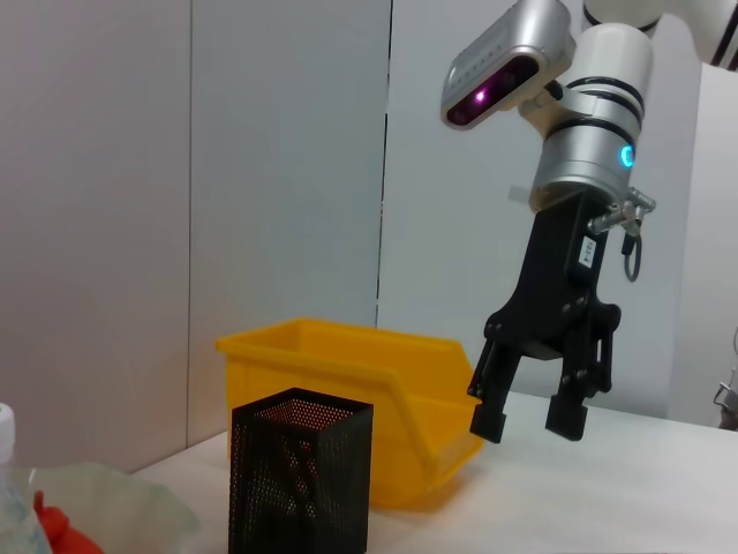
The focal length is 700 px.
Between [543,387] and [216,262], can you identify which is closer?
[216,262]

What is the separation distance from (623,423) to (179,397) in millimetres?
511

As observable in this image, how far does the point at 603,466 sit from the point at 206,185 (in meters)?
0.48

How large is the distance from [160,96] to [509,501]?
1.522 feet

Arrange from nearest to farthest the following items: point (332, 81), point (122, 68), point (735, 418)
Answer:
point (122, 68) → point (332, 81) → point (735, 418)

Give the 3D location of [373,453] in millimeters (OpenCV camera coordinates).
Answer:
(10, 141, 574)

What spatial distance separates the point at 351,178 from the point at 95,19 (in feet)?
1.44

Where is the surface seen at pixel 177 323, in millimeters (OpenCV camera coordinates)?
(-173, 41, 664)

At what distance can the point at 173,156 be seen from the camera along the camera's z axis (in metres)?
0.64

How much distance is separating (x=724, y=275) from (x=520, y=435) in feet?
6.61

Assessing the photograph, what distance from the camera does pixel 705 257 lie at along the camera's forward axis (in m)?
2.48

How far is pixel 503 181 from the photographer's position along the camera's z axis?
3.119 ft

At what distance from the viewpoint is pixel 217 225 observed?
0.70 metres

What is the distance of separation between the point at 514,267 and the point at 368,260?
205mm

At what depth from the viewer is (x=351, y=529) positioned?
1.602ft

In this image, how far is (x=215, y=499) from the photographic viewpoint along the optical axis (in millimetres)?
587

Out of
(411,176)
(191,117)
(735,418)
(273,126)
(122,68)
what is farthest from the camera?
(735,418)

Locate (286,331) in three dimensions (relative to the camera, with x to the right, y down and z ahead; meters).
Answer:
(-0.076, 0.053, 0.716)

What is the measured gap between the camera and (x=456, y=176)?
3.207 ft

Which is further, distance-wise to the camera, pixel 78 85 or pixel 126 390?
pixel 126 390

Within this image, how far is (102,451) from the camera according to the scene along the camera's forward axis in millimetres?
599

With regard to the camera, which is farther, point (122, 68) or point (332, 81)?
point (332, 81)

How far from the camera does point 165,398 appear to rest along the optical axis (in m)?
0.66
